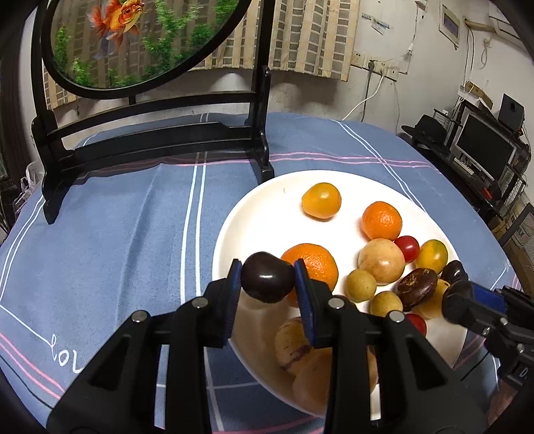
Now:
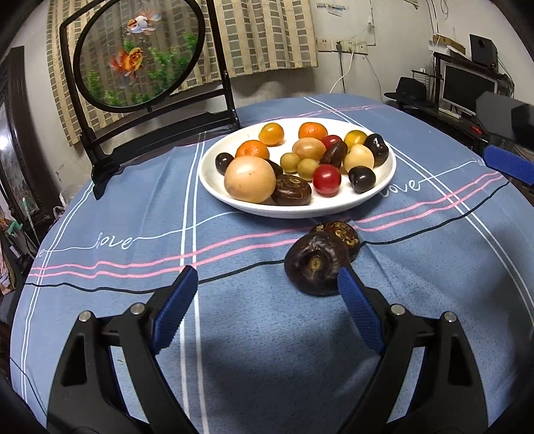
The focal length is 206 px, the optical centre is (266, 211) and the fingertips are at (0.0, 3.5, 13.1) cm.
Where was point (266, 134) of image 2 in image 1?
[318, 203]
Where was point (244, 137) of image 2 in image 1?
[278, 193]
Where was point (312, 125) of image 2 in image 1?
[387, 212]
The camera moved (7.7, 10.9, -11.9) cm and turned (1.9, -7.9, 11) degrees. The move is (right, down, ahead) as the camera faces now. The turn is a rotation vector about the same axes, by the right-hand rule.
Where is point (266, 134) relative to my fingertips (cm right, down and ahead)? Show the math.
In image 1: (318, 203)
Lens distortion: small
With the camera's turn undone = (318, 203) rotated by (-1.9, 7.9, -11) degrees = (347, 197)
Shift in x = 347 - 266 = 81 px
Pixels from centre = 347 - 266 = 81 px
Depth = (focal length * move right - pixels from centre * move ahead) / shift = (206 * 7.7 - 81 * (-11.9)) / 81 = (1586.2 - (-963.9)) / 81 = 2550.1 / 81 = 31.5 cm
Right of the camera: about 0.0 cm
Down from the camera: about -12.4 cm
From the fingertips = (right, down, depth) - fingertips = (0.0, -12.4, 31.5) - (0.0, 3.5, 13.1) = (0.0, -15.9, 18.4) cm
If I closed now, would that point be between the fingertips? no
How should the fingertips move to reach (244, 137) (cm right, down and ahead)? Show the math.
In image 1: (278, 193)
Lens distortion: small
With the camera's turn undone = (278, 193) rotated by (-1.9, 7.9, -11) degrees = (304, 195)
Shift in x = 304 - 244 = 60 px
Pixels from centre = 304 - 266 = 38 px
Depth = (focal length * move right - pixels from centre * move ahead) / shift = (206 * 7.7 - 38 * (-11.9)) / 60 = (1586.2 - (-452.2)) / 60 = 2038.4 / 60 = 34.0 cm
Right of the camera: about -3.9 cm
Down from the camera: about -12.8 cm
From the fingertips = (right, down, depth) - fingertips = (-3.9, -12.8, 34.0) - (0.0, 3.5, 13.1) = (-3.9, -16.3, 20.9) cm
If I closed now, would that point be between the fingertips? no
